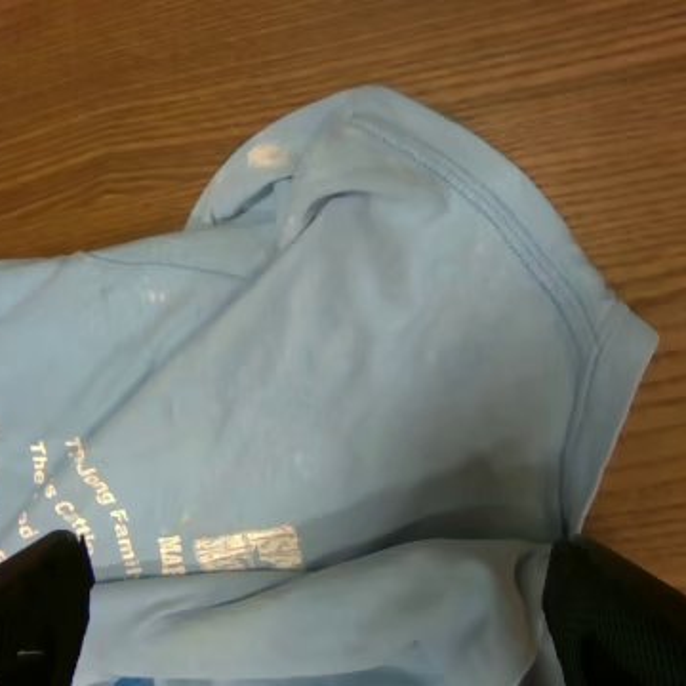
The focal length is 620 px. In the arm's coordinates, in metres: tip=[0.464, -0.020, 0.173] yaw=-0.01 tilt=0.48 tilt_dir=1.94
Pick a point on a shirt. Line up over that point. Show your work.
Shirt: pixel (342, 326)
Going straight down, the gripper lands at: (394, 425)
Error right in the picture ≈ -0.023 m
Error up in the picture ≈ 0.043 m
Picture right, in the arm's axes = (cos(yaw), sin(yaw)) = (cos(-0.01), sin(-0.01)) = (1.000, -0.010)
Picture up, in the arm's axes = (-sin(yaw), cos(yaw)) = (0.010, 1.000)
Move = error right × picture right + error up × picture up = -0.023 × (1.000, -0.010) + 0.043 × (0.010, 1.000) = (-0.023, 0.043) m
New position = tip + move = (0.464, -0.020) + (-0.023, 0.043) = (0.441, 0.023) m
Distance to move = √((-0.023)² + 0.043²) = 0.049 m
Lined up to begin with (within 0.02 m)? 0.049 ≥ 0.02, so no
